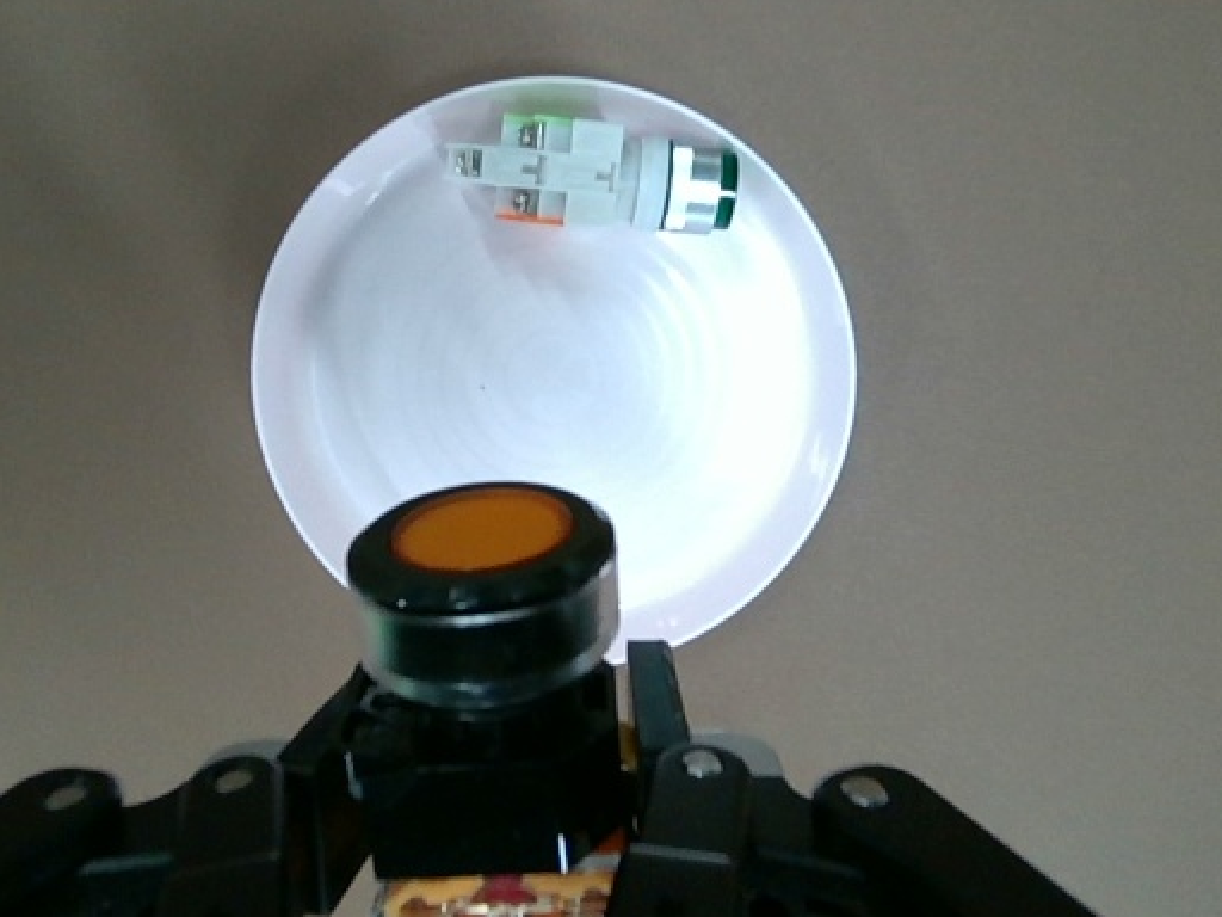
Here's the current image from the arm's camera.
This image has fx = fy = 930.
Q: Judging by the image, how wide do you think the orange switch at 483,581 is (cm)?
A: 3.2
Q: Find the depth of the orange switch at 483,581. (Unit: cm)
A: 11.3
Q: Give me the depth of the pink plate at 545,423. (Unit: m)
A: 0.300
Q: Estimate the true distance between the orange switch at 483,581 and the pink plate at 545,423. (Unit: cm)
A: 18.7
